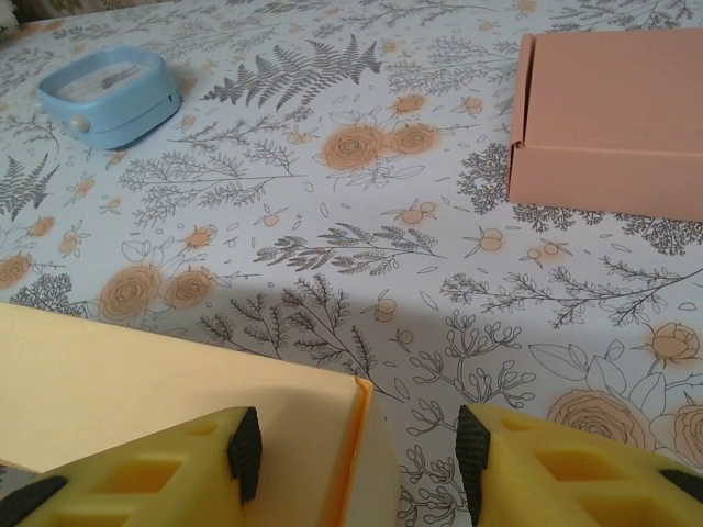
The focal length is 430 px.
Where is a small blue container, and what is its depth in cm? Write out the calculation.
Location: (115, 93)
Edge pixels: (61, 122), (167, 70)
Span in the image = sqrt((167 - 61)^2 + (122 - 70)^2) = 118 px
Real span ≈ 8.9 cm
Distance = focal length * real span / span in the image = 430 * 8.9 / 118 = 32.4 cm
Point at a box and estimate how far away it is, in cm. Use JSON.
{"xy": [606, 136], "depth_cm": 20.3}
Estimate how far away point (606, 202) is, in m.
0.222
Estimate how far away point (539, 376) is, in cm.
18.9
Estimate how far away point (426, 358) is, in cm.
20.4
